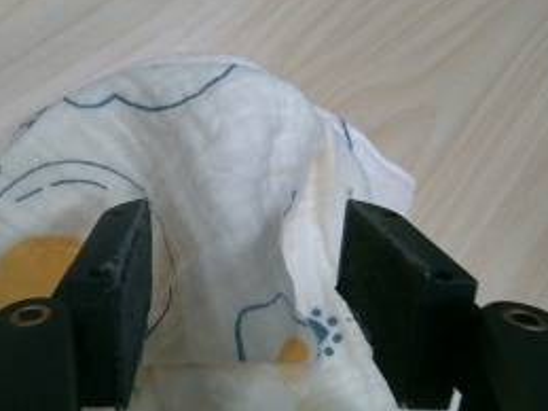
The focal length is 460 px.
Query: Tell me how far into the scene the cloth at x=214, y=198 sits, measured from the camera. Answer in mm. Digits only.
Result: 106
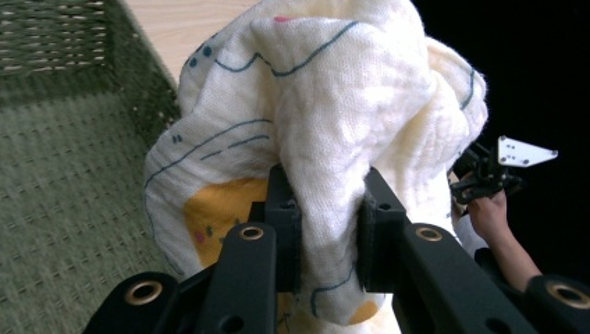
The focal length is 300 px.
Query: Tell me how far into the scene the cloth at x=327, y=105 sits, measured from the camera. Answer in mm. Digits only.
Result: 80
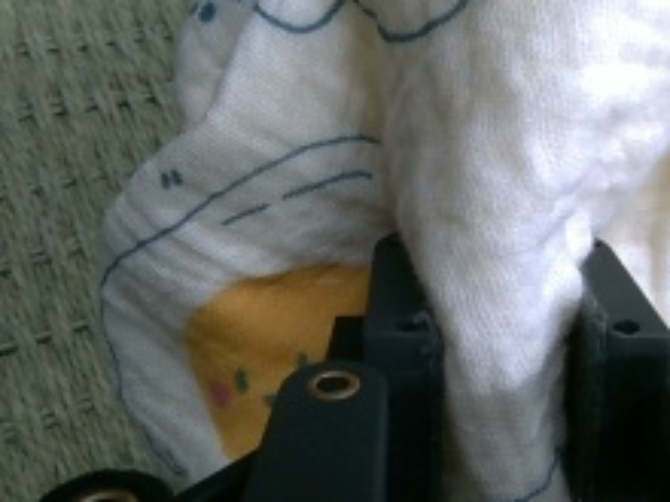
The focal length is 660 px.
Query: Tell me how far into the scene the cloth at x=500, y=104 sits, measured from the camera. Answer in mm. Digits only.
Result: 77
